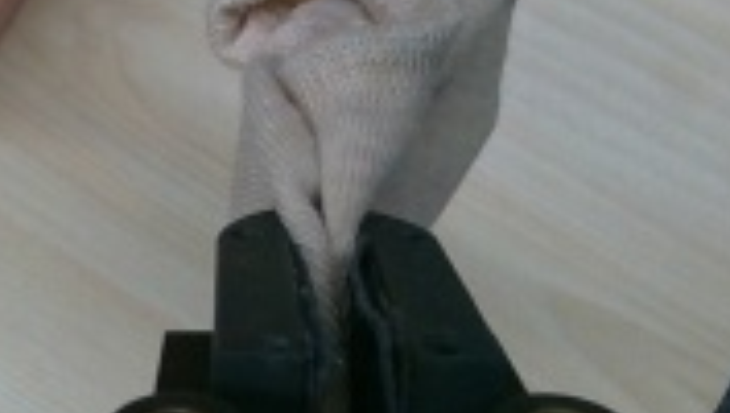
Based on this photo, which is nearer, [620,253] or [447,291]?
[447,291]

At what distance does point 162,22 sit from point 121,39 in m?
0.014

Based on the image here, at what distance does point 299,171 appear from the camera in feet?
0.385

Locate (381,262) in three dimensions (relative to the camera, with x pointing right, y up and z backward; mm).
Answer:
(1, -6, -96)

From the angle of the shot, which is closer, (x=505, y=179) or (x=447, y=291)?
(x=447, y=291)

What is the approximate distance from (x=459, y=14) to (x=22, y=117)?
189 millimetres

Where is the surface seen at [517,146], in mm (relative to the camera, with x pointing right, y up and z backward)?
(46, 18, -284)

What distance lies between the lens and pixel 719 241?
28.7 cm

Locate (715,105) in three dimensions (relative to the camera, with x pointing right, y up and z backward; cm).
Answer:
(10.5, 3.1, -29.1)

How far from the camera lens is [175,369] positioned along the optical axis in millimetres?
88

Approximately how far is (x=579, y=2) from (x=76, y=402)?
198mm

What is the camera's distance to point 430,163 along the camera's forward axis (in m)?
0.146

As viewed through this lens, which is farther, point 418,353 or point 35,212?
point 35,212

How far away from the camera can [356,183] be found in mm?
113

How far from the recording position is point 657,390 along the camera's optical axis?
0.923 feet

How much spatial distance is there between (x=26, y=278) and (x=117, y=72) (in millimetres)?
70

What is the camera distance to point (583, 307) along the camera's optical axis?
28.1 centimetres

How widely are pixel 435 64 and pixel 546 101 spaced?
17.3 cm

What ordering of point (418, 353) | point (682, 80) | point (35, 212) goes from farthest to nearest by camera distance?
point (682, 80) > point (35, 212) > point (418, 353)

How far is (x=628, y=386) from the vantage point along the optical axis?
0.920 ft

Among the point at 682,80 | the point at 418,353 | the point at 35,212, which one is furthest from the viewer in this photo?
the point at 682,80

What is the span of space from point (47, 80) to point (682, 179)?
19.8cm

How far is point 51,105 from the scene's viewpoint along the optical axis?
0.272m
